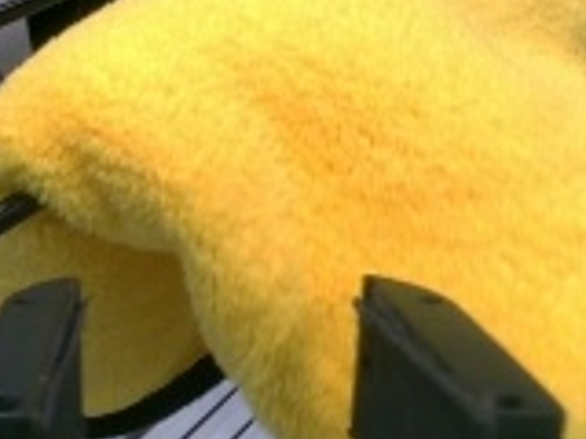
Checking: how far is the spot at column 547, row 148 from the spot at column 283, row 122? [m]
Roughly 0.050 m in a straight line.

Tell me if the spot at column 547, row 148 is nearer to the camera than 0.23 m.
Yes

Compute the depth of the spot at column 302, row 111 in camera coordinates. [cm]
Looks like 14.1 cm.

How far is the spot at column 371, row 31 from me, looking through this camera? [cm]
About 14.8 cm from the camera.

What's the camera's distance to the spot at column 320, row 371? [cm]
Somewhere near 13.3 cm.

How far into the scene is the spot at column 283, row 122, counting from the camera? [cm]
About 14.0 cm.

